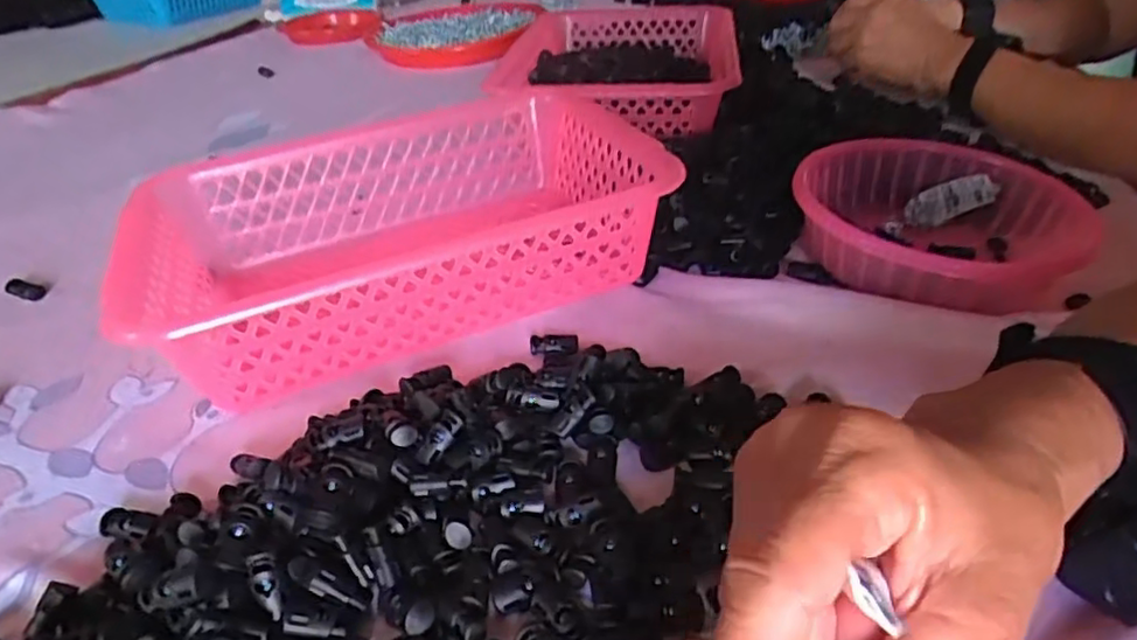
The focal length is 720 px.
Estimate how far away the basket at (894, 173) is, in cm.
46.1
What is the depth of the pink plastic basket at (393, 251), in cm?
46.4
